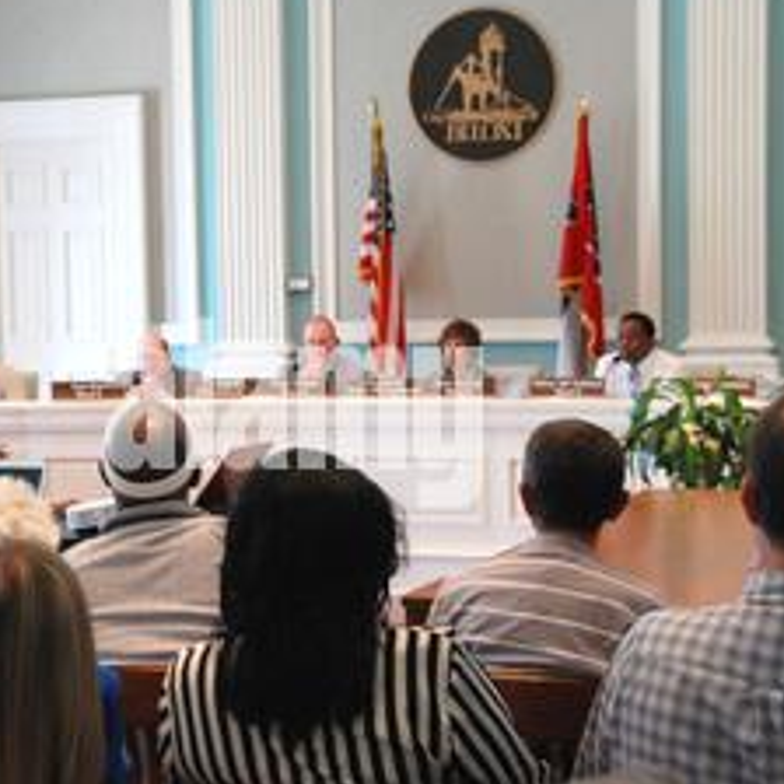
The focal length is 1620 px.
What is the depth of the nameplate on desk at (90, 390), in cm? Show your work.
Opposite edges: (51, 390), (128, 390)
True size ≈ 32.4 cm
Size in pixels = 128 - 51 = 77 px
Distance from the camera = focal length * true size / size in pixels = 1620 * 32.4 / 77 = 681.7 cm
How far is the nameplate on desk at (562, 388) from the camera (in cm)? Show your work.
Opposite edges: (527, 387), (604, 388)
True size ≈ 30.5 cm
Size in pixels = sqrt((604 - 527)^2 + (388 - 387)^2) = 77 px
Distance from the camera = focal length * true size / size in pixels = 1620 * 30.5 / 77 = 641.7 cm
